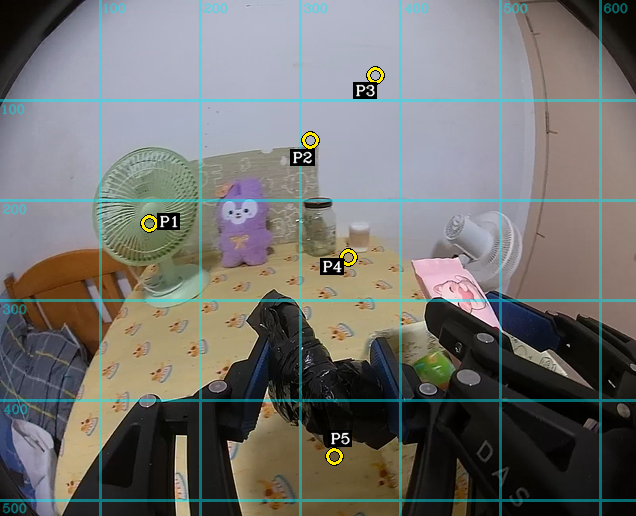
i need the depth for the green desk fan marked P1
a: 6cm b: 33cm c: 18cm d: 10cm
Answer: b
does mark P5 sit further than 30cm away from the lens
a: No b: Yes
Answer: a
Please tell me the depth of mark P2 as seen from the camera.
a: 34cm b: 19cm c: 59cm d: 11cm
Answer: c
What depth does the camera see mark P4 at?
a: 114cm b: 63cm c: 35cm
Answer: b
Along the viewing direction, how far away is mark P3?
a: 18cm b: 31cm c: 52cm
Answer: c
